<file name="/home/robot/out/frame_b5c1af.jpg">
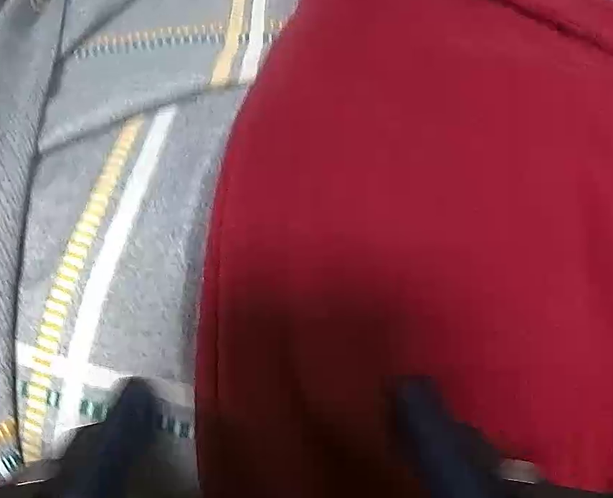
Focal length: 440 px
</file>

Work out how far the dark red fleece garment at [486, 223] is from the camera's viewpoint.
Approximately 6.0 inches.
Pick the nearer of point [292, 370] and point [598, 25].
Point [292, 370].
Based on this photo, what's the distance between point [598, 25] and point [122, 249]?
Approximately 13.5 inches.
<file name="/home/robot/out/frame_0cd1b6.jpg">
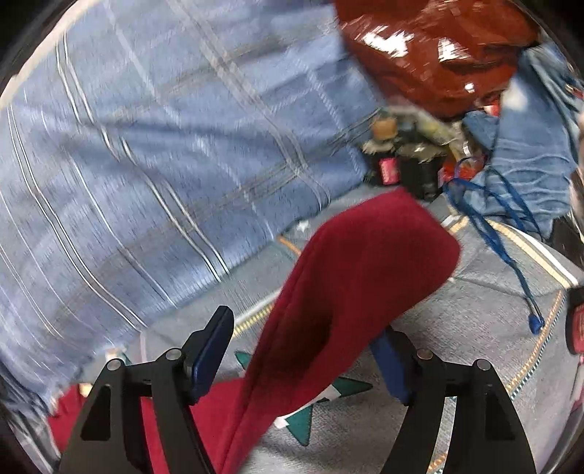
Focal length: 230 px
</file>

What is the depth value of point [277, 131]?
Approximately 9.1 inches.
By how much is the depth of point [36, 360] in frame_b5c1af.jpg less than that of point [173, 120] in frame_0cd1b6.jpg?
2.4 inches.
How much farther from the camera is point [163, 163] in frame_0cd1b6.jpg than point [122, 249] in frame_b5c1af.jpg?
2.2 inches.
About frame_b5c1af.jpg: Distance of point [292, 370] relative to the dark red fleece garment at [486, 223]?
Approximately 3.4 inches.
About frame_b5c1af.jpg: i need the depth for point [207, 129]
Approximately 6.2 inches.
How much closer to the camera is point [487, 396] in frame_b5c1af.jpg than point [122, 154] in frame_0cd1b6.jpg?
1.6 inches.
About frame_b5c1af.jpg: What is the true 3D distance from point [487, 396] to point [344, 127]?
Approximately 4.2 inches.
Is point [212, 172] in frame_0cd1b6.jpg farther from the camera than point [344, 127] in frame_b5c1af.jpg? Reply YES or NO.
YES.
